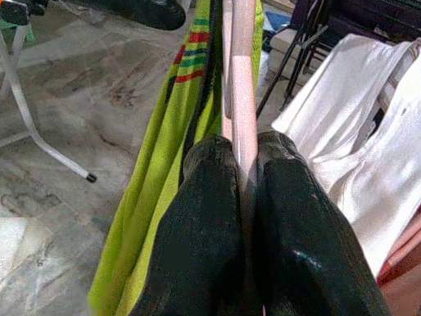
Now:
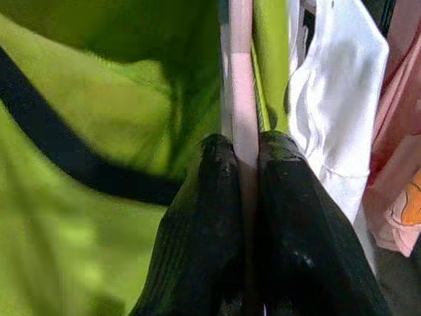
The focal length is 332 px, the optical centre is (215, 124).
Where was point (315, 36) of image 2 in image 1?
[377, 132]
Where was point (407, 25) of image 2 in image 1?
out of view
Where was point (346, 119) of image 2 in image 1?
[377, 219]
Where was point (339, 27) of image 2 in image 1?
[402, 134]
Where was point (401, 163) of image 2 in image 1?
[415, 285]
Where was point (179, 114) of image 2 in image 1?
hidden
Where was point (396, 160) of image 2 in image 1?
[410, 280]
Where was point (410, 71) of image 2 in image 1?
out of view
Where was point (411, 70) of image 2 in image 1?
out of view
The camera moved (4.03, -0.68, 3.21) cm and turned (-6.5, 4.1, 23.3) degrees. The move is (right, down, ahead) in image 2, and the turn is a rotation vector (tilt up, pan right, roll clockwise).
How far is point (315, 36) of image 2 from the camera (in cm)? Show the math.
Match in image 1: (377, 132)
Lens distortion: small
With the camera's turn undone = (377, 132) rotated by (6.5, -4.1, -23.3) degrees = (334, 36)
Shift in x = 334 - 315 = 19 px
Pixels from centre = 334 - 215 = 119 px
Depth = (focal length · move right - pixels from centre · move ahead) / shift = (332 · 4.03 - 119 · 3.21) / 19 = (1337.96 - 381.99) / 19 = 955.97 / 19 = 50.3 cm
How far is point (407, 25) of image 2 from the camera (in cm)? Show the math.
Match in image 1: out of view, so can't triangulate
Estimated depth ≈ 54.0 cm
